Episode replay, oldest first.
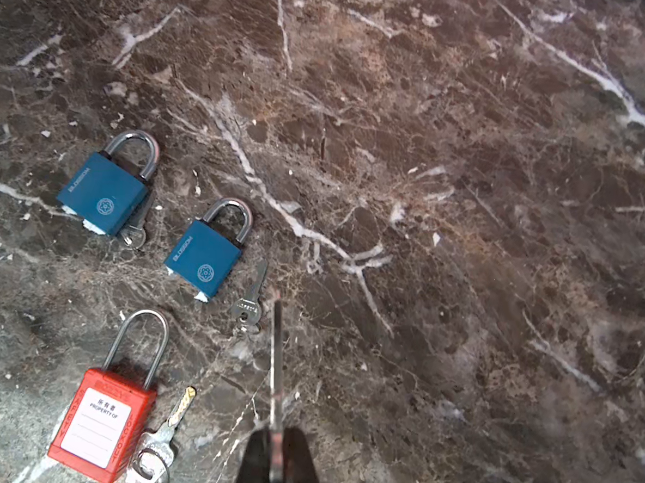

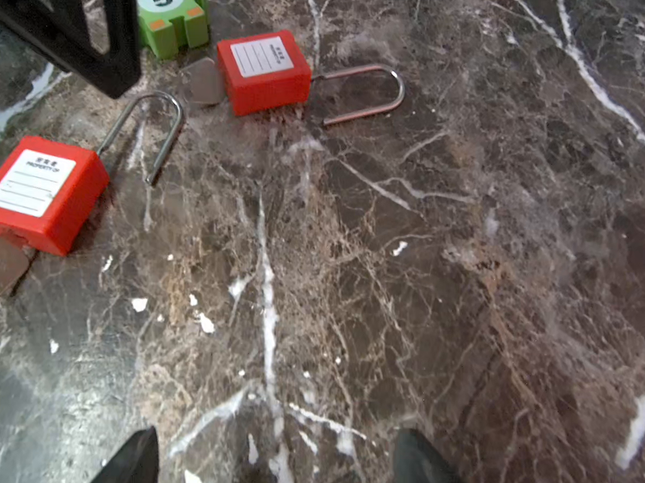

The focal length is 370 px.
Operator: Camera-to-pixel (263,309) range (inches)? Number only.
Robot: 6.3
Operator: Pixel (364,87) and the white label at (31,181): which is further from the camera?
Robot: pixel (364,87)
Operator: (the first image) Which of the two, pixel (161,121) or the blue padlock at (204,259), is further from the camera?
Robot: pixel (161,121)
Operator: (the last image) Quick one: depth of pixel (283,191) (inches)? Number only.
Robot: 7.5
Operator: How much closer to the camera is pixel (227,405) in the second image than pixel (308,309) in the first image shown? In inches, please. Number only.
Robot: 4.0
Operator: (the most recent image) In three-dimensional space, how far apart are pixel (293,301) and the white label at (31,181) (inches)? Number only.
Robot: 5.1
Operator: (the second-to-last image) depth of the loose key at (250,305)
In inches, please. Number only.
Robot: 9.2
